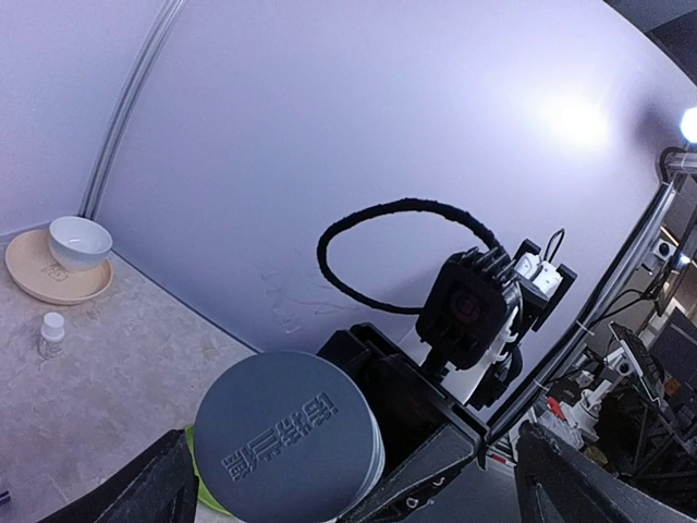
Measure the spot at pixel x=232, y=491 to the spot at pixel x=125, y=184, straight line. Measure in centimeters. 82.2
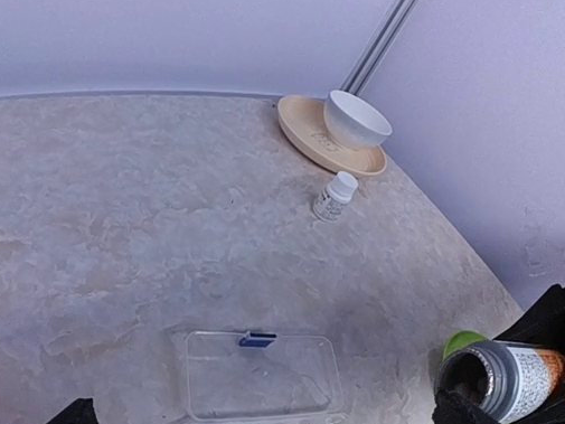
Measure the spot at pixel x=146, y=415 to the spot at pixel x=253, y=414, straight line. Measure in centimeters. 8.1
